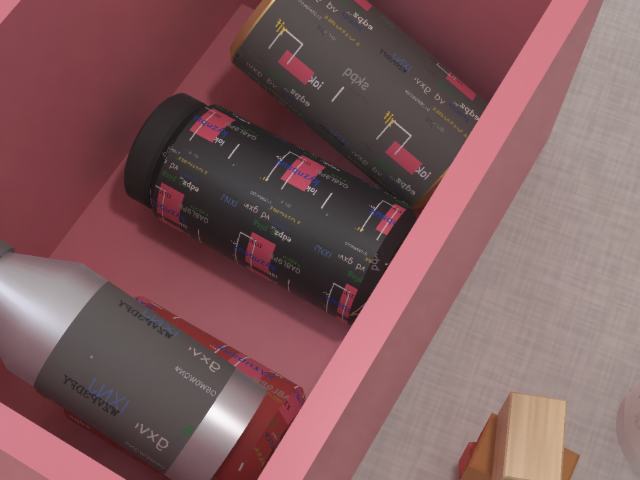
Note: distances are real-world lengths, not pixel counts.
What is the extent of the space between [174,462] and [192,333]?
3.37 inches

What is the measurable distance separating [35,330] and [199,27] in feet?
0.78

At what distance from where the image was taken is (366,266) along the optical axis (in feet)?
1.64

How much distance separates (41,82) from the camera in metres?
0.47

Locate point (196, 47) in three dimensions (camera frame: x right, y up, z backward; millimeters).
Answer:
(-67, 104, -604)

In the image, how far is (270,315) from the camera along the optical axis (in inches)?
21.77

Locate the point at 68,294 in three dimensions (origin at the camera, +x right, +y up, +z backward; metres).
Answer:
(-0.094, -0.020, -0.416)

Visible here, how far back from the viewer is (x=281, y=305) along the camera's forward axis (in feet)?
1.82

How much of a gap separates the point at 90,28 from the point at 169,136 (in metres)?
0.07

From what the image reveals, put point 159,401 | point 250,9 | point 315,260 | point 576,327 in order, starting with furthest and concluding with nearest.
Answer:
point 250,9
point 576,327
point 315,260
point 159,401

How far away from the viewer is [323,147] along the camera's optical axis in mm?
593

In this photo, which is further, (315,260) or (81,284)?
(315,260)

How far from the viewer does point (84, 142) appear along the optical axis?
1.762 ft

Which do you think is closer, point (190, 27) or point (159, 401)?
point (159, 401)

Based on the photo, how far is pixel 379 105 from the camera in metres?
0.52

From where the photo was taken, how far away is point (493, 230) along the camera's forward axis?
566 millimetres

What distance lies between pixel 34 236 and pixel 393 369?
0.20 metres
